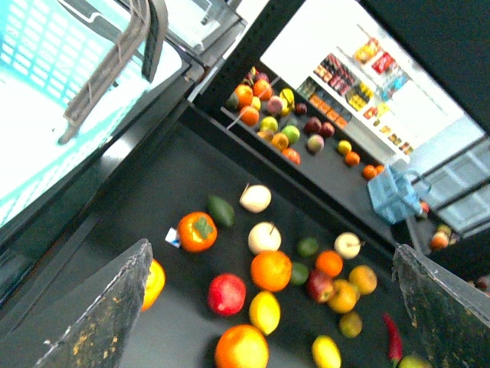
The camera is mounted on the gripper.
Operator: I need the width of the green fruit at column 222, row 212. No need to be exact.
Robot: 0.06 m
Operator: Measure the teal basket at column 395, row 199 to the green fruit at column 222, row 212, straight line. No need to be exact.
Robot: 1.03 m
